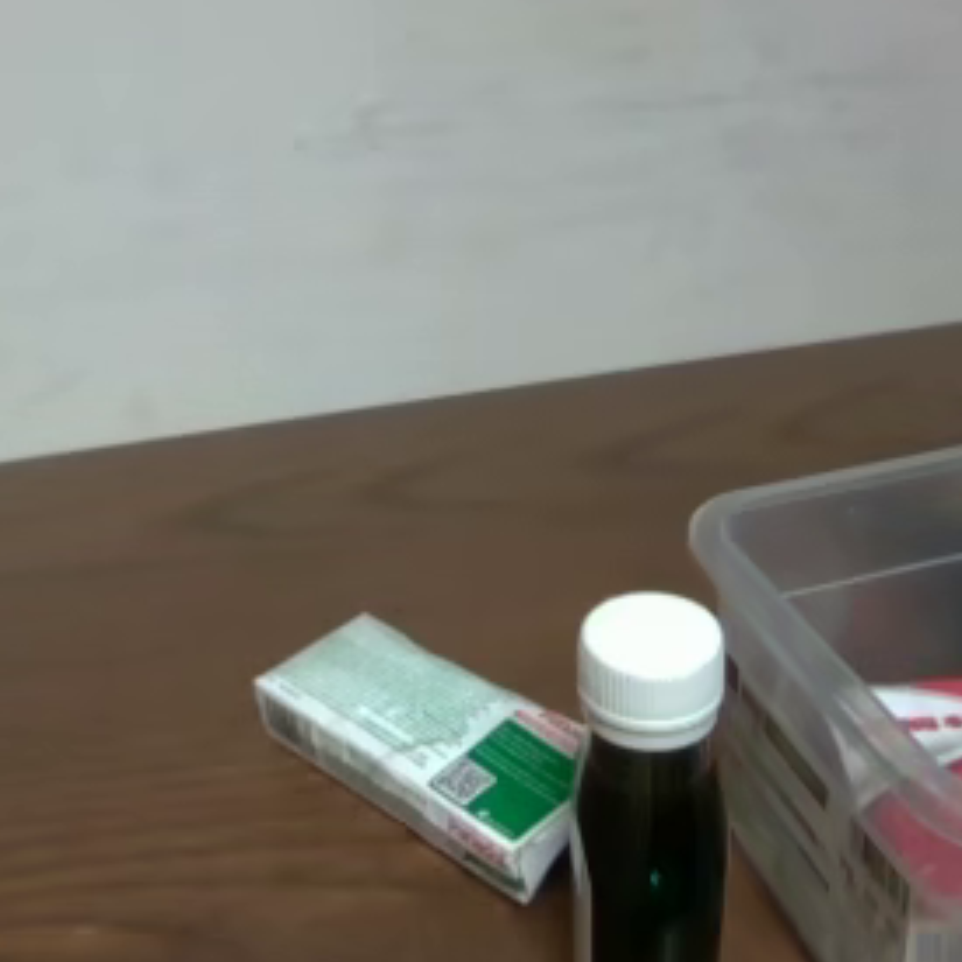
The container at (914,568) lies at roughly 332 millimeters from the camera.
The real width of the white cap at (652,641) is roughly 29 millimeters.
The estimated depth of the bottle at (652,841) from the camera is 239 millimeters.
